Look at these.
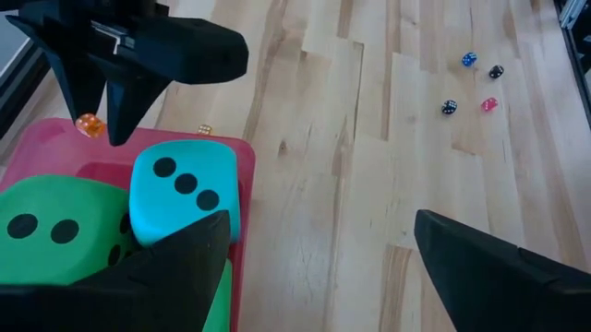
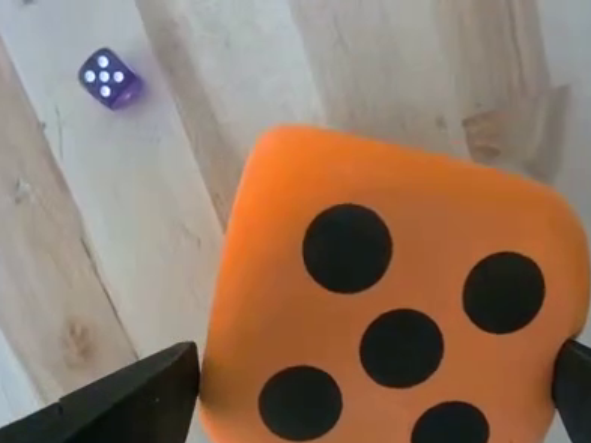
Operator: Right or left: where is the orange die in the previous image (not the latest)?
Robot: Left.
